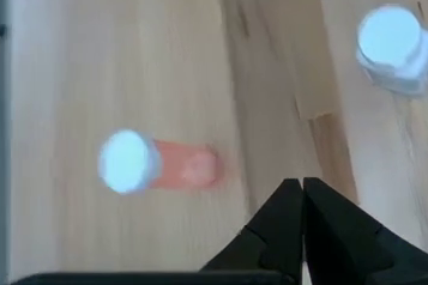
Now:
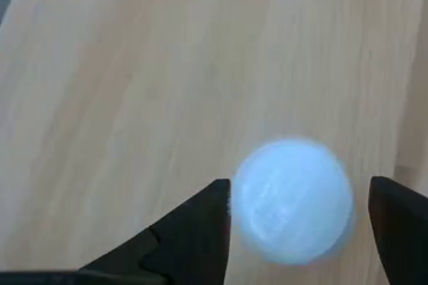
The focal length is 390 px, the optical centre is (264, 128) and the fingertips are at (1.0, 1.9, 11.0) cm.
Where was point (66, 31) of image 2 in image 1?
[43, 130]
